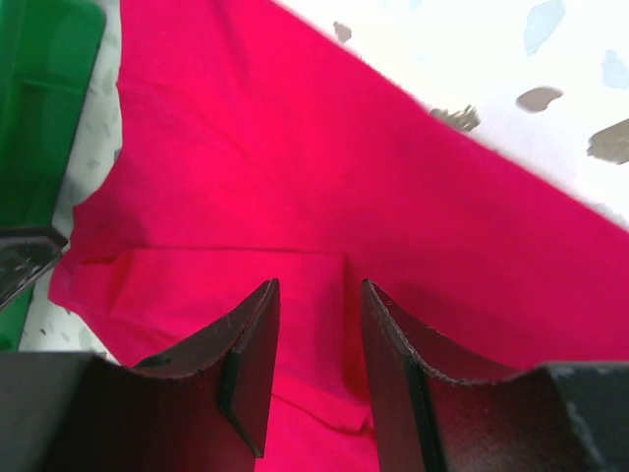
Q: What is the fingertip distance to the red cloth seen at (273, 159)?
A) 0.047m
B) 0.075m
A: B
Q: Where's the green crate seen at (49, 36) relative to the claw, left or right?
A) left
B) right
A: A
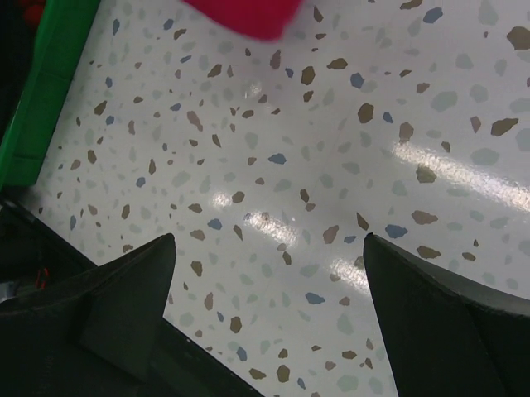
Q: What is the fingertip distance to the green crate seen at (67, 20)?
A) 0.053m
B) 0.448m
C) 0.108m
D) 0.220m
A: B
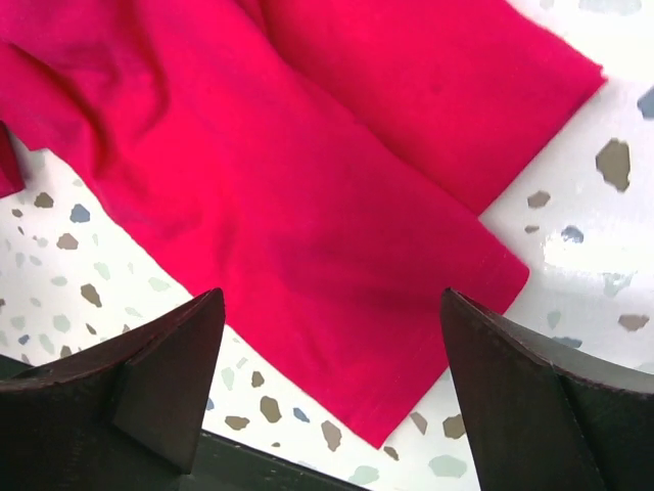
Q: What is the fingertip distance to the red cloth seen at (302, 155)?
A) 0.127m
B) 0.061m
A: B
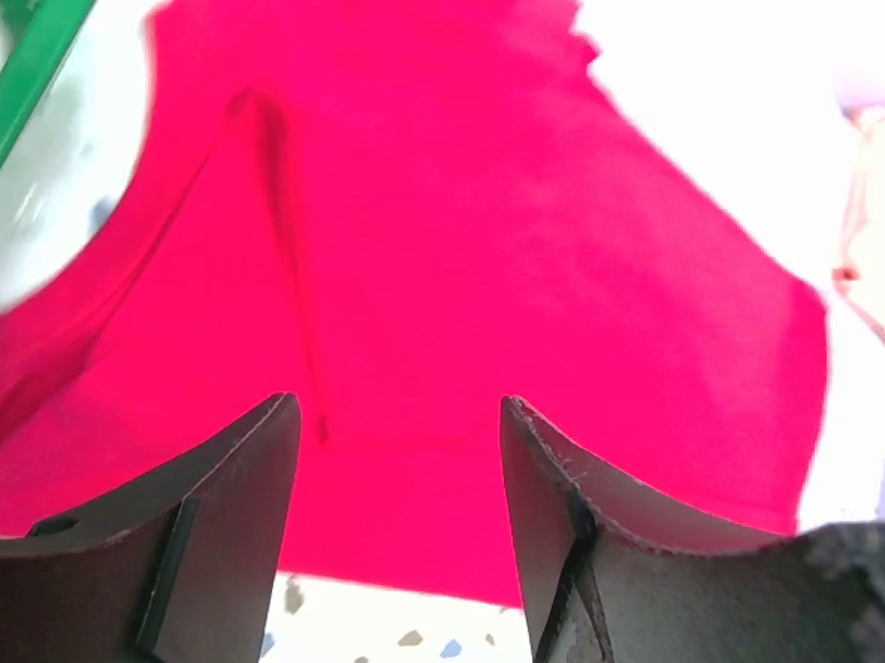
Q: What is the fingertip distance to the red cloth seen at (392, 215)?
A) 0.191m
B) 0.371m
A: A
